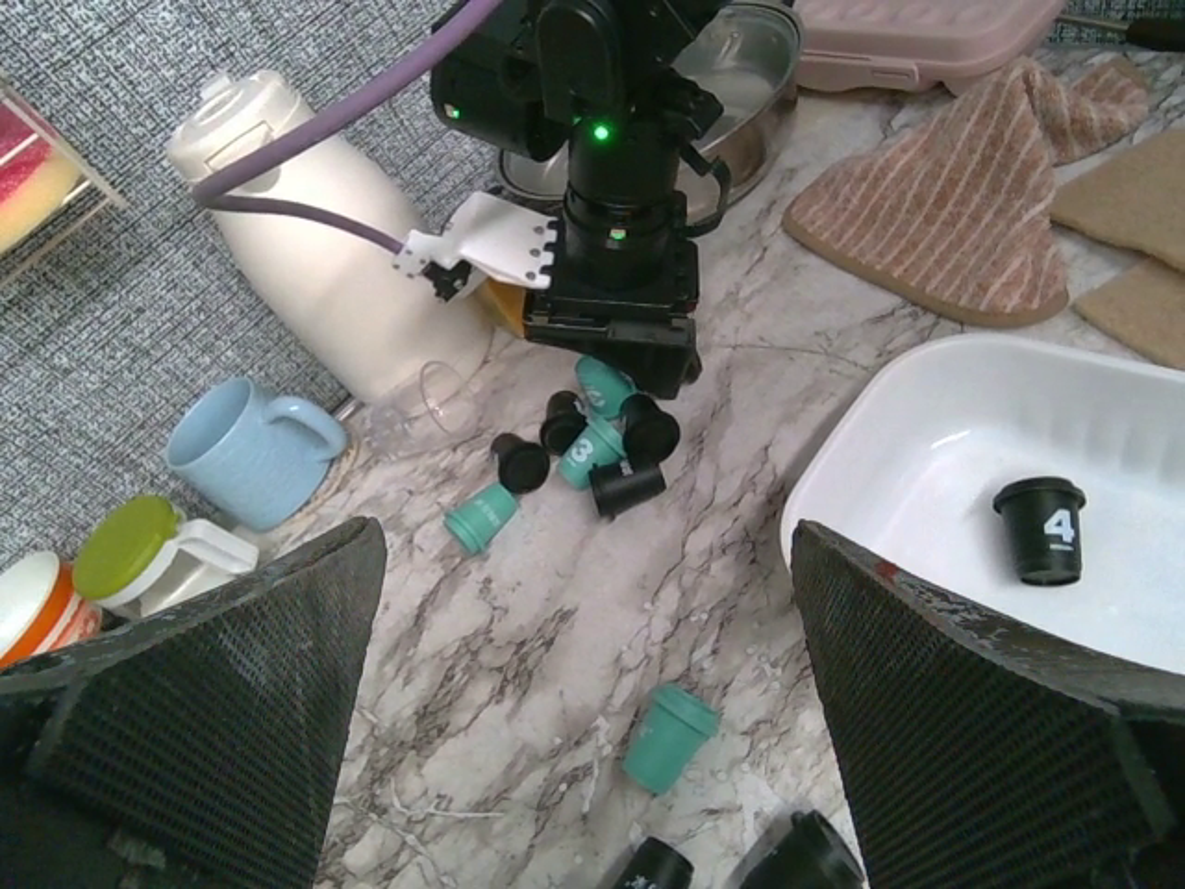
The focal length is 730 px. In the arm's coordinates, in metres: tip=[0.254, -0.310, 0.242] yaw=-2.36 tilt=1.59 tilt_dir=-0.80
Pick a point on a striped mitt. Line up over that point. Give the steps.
Striped mitt: at (945, 186)
Going straight down, the gripper lands at: (790, 814)
Offset right in the picture ≈ 0.169 m
Offset up in the picture ≈ 0.339 m
Picture right, in the arm's axes = (cos(yaw), sin(yaw)) = (cos(-2.36), sin(-2.36)) = (-0.710, -0.704)
Picture up, in the arm's axes = (-sin(yaw), cos(yaw)) = (0.704, -0.710)
Move = offset right * picture right + offset up * picture up = 0.169 * (-0.710, -0.704) + 0.339 * (0.704, -0.710) = (0.119, -0.360) m
New position = tip + move = (0.254, -0.310) + (0.119, -0.360) = (0.373, -0.670) m
Distance to move = sqrt(0.119^2 + (-0.360)^2) = 0.379 m
Lined up before moving (within 0.02 m)? 0.379 >= 0.02, so no
